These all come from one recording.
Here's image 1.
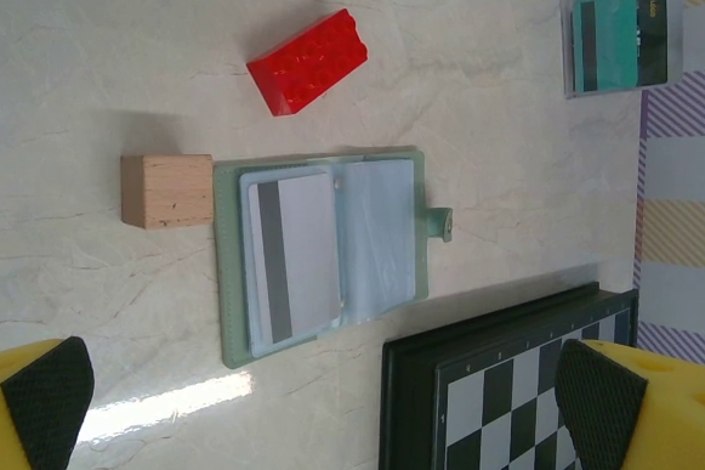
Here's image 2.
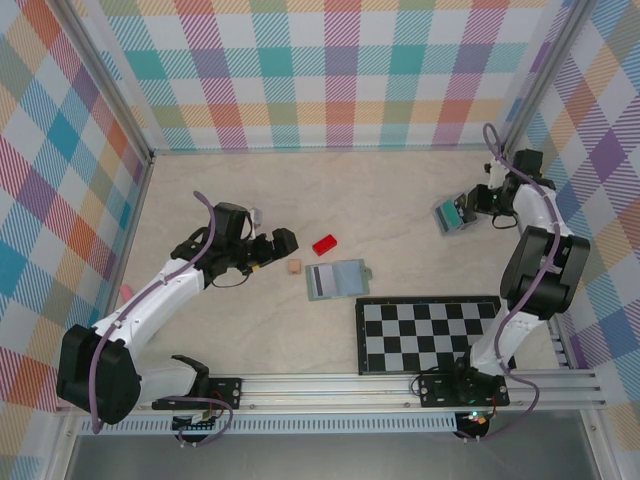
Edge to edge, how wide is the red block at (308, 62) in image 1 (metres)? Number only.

0.032

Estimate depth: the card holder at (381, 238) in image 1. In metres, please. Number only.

0.301

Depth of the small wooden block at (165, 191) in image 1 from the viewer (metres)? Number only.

0.191

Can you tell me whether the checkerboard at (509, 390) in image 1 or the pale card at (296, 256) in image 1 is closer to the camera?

pale card

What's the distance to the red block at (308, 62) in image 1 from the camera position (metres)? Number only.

0.247

